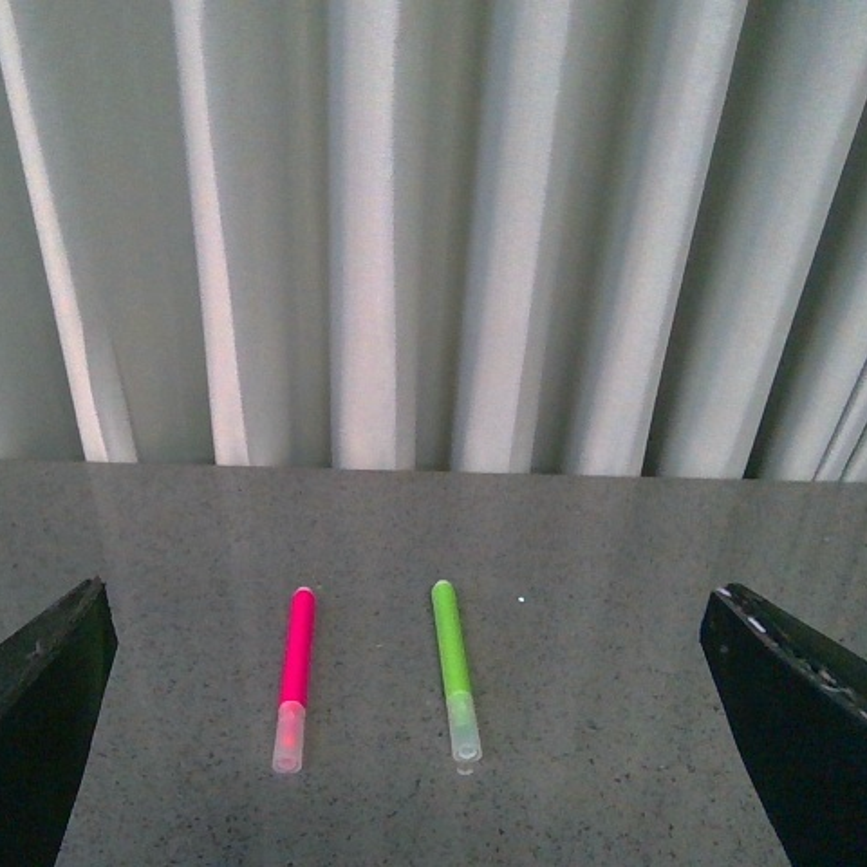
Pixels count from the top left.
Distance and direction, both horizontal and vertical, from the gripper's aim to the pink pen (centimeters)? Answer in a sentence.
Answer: In the wrist camera view, aligning the jaws with the pink pen takes a move of 3.3 cm to the left and 26.4 cm down.
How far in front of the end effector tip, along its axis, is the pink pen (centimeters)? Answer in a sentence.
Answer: Along where the gripper points, the separation between its tips and the pink pen is 24.1 cm.
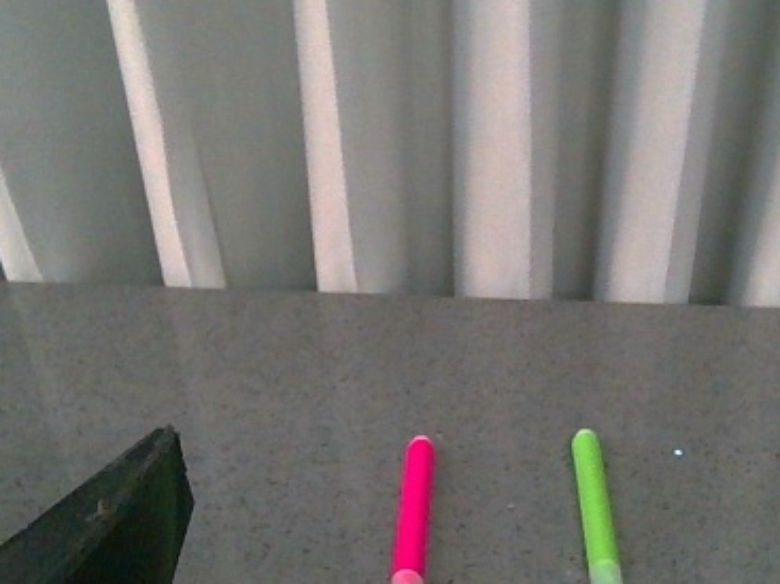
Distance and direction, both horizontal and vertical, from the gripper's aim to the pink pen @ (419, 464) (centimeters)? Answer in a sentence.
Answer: In the wrist camera view, aligning the jaws with the pink pen takes a move of 2.7 cm to the left and 26.4 cm down.
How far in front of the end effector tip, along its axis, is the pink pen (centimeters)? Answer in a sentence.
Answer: Along where the gripper points, the separation between its tips and the pink pen is 28.0 cm.
